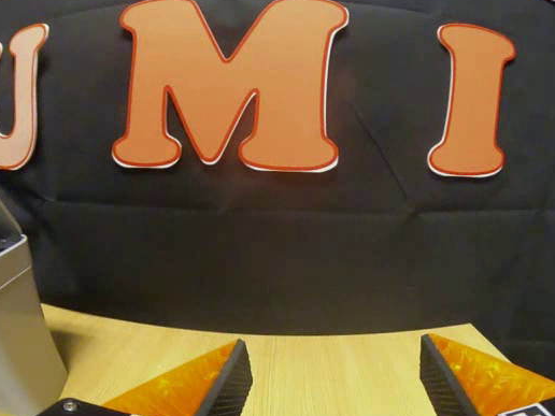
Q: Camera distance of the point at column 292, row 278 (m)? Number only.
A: 0.620
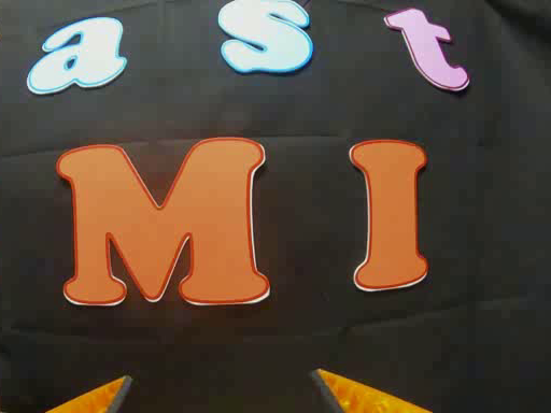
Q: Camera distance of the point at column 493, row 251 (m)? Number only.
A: 0.674
